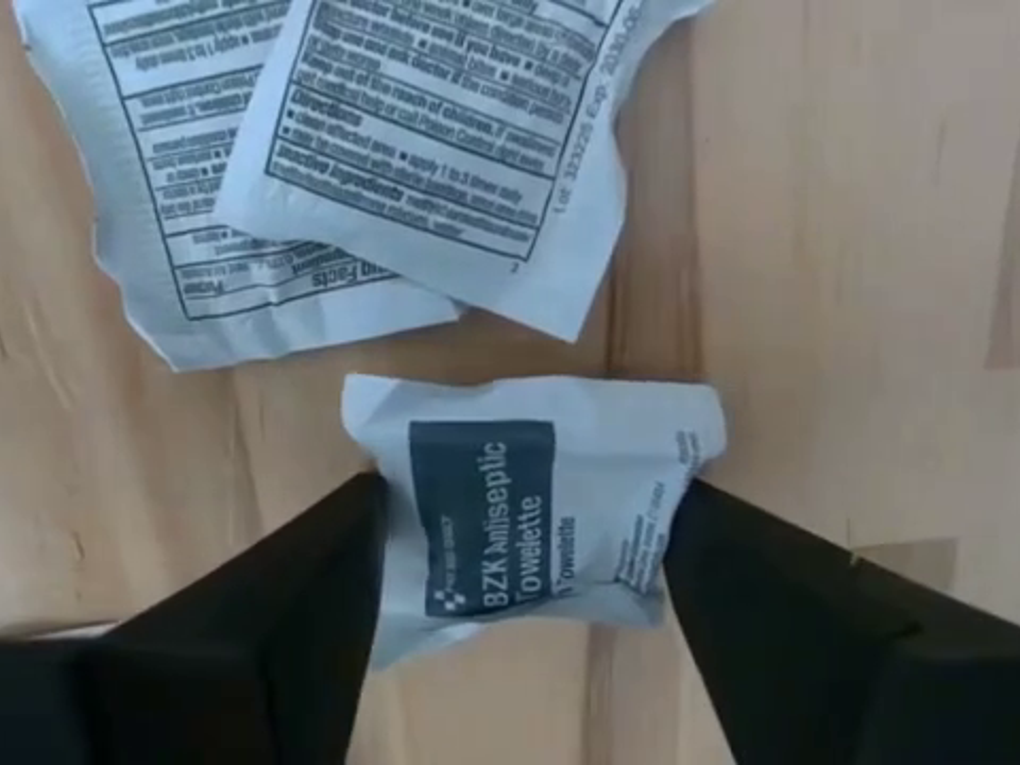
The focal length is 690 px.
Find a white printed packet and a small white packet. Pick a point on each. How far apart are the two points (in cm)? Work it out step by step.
White printed packet: at (428, 158), depth ≈ 8.2 cm
Small white packet: at (536, 466), depth ≈ 10.0 cm
Difference across the image ≈ 4.1 cm
Depth difference = 10.0 - 8.2 = 1.8 cm
Straight-line distance = √(difference across the image² + depth difference²) = √(4.1² + 1.8²) = 4.5 cm
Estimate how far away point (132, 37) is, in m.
0.084
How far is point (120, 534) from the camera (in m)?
0.116
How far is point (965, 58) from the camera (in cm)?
8.8
